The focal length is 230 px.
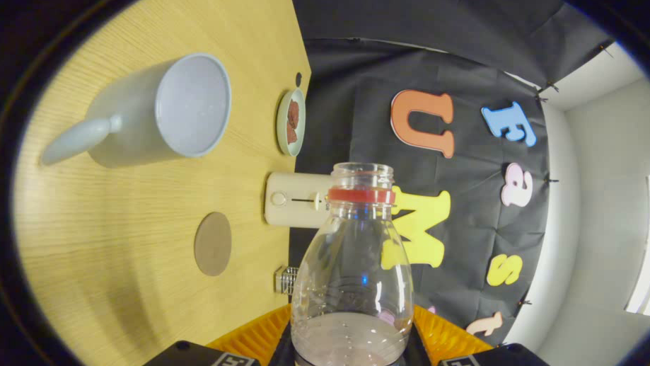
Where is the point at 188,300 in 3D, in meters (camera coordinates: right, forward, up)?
(-0.190, 0.231, -0.167)

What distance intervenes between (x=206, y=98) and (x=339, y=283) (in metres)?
0.142

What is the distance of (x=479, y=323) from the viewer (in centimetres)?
80.1

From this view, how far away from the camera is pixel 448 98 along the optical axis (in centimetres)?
89.6

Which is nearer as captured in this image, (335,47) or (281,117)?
(281,117)

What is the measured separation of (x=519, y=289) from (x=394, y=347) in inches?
56.42

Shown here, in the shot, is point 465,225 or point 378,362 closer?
point 378,362

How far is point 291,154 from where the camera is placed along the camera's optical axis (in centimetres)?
61.1

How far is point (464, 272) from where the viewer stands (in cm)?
82.8

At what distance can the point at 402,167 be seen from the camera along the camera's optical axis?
85.6 cm

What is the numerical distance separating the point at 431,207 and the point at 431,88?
2.019 feet

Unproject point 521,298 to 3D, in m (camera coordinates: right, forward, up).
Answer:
(1.163, 0.824, -0.738)

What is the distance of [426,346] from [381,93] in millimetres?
978

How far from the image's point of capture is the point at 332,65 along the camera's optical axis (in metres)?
0.886

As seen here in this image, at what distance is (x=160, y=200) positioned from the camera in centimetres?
20.8

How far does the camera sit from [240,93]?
35.6cm

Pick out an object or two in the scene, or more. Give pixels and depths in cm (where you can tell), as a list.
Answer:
- cream box (294, 199): 48.4 cm
- small metal clip (285, 279)
- table (124, 249)
- small dish (292, 122): 63.2 cm
- bottle (350, 307): 8.0 cm
- cup (167, 111)

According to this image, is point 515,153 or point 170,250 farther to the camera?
point 515,153
